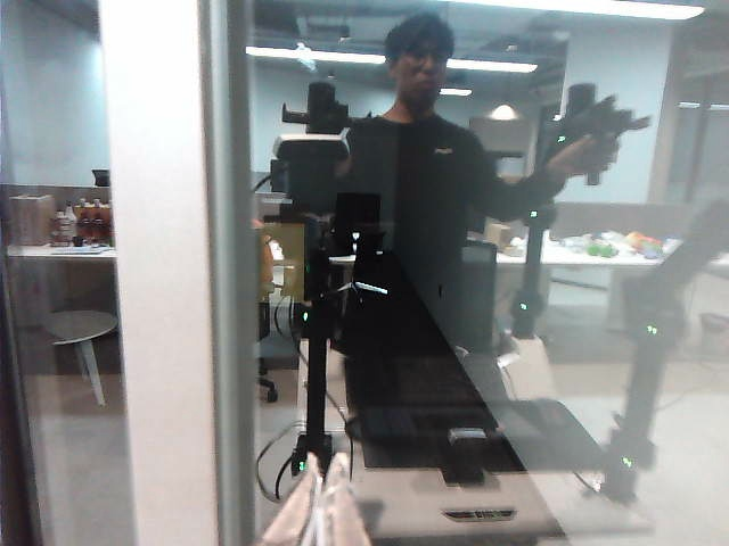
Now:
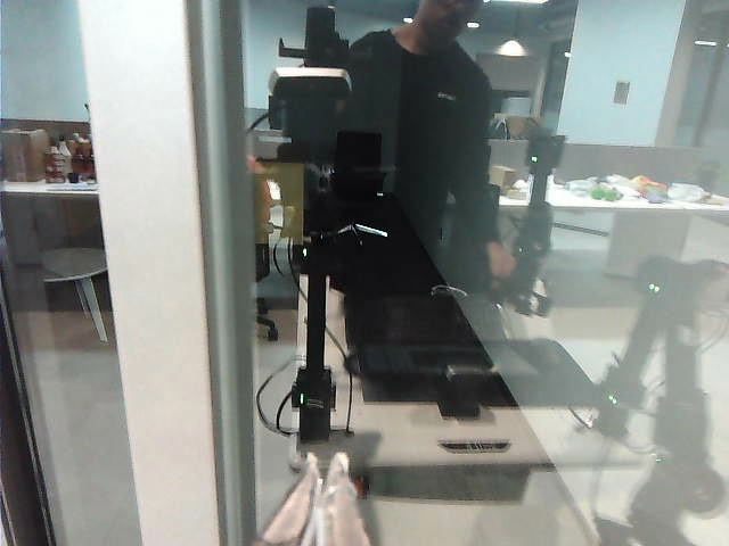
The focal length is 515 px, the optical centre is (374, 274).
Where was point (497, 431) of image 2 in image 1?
[502, 498]
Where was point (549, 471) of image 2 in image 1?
[558, 540]
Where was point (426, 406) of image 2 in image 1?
[429, 472]
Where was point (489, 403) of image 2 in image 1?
[493, 468]
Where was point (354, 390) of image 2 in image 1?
[355, 456]
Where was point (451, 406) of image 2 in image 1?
[455, 472]
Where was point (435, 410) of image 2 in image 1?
[438, 476]
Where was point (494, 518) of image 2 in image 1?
out of view
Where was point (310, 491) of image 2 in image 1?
on the gripper
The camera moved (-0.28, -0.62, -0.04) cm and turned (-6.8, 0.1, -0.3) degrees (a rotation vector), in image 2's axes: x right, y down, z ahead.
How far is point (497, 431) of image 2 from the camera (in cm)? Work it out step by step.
Match in image 1: (502, 498)
Lens distortion: small
With the camera's turn undone = (502, 498) rotated by (6.8, -0.1, 0.3) degrees = (495, 429)
Shift in x = 495 − 497 = -2 px, too small to triangulate
Depth by eye ≈ 107.1 cm
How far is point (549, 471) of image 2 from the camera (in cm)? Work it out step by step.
Match in image 1: (558, 540)
Lens distortion: small
With the camera's turn undone = (558, 540) rotated by (6.8, -0.1, 0.3) degrees = (546, 467)
Shift in y = 467 − 471 = -4 px, too small to triangulate
Depth by eye ≈ 100.0 cm
